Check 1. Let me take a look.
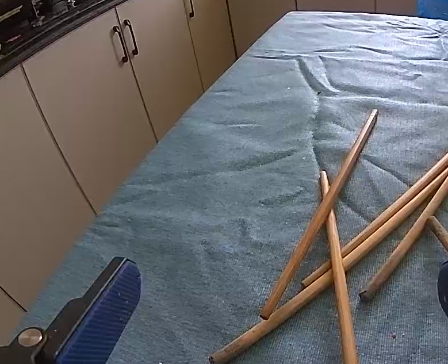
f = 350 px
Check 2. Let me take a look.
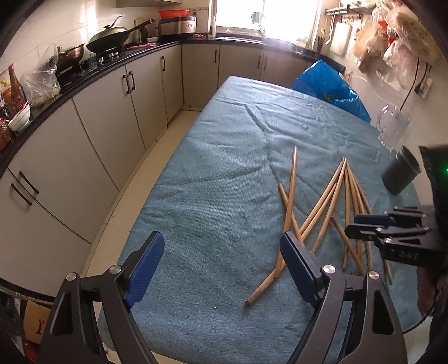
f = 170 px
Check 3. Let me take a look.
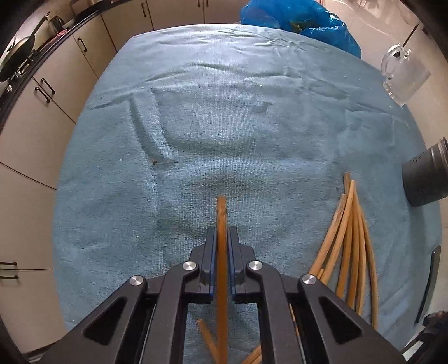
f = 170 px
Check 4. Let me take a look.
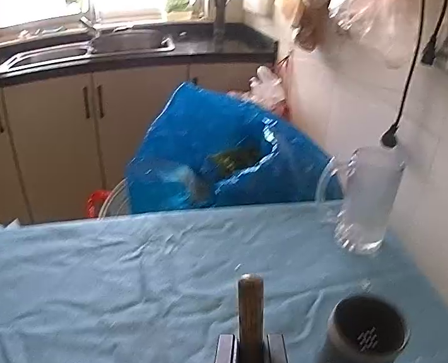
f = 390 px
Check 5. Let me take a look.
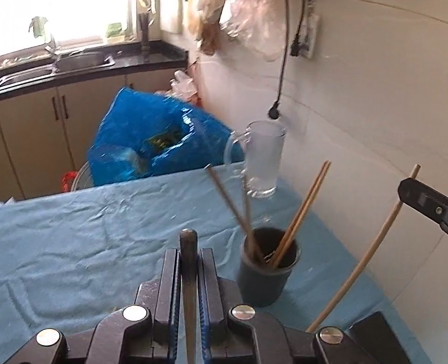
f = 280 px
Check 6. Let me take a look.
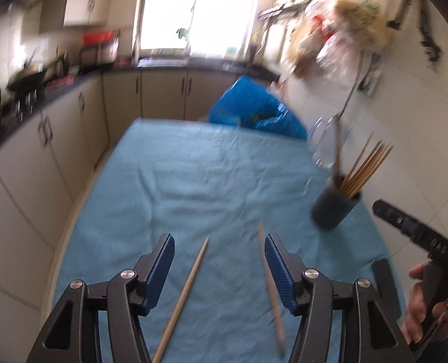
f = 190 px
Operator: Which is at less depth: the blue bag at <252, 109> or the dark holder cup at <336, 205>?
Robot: the dark holder cup
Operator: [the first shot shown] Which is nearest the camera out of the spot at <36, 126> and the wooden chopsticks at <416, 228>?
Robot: the wooden chopsticks at <416, 228>
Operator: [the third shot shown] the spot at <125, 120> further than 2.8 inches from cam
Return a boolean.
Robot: true
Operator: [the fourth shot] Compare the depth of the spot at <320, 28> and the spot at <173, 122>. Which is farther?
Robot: the spot at <320, 28>
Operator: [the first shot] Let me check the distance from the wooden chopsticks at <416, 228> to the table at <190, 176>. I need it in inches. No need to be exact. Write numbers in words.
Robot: seven inches
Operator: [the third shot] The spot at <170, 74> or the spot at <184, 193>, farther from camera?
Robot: the spot at <170, 74>
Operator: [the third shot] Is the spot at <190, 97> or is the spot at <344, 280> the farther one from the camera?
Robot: the spot at <190, 97>
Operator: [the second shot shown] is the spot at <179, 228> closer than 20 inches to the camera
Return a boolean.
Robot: true
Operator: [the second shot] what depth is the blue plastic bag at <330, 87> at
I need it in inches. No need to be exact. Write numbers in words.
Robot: twenty-five inches
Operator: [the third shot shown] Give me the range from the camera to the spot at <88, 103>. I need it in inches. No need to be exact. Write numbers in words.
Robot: seven inches
